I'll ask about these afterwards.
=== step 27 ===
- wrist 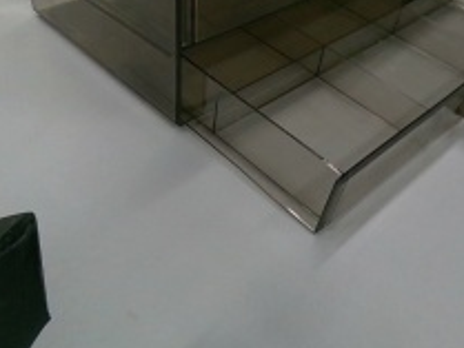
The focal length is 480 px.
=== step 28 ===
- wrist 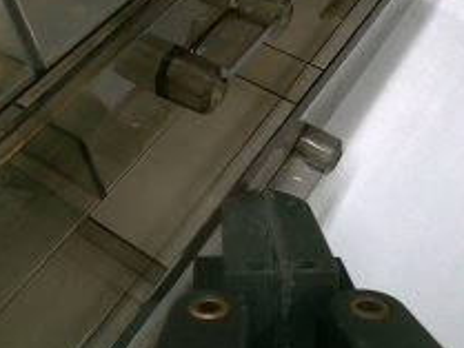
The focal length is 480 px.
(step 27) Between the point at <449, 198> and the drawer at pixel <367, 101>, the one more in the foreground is the point at <449, 198>.
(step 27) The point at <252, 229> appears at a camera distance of 18.8 cm.
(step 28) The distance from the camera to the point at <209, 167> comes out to 14.2 cm.
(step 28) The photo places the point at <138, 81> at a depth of 8.4 cm.
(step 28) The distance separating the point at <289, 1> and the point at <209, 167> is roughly 5.7 cm.
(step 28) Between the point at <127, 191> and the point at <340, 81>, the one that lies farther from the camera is the point at <340, 81>.
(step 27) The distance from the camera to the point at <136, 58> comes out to 21.5 cm.
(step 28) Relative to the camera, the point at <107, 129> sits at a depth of 8.2 cm.
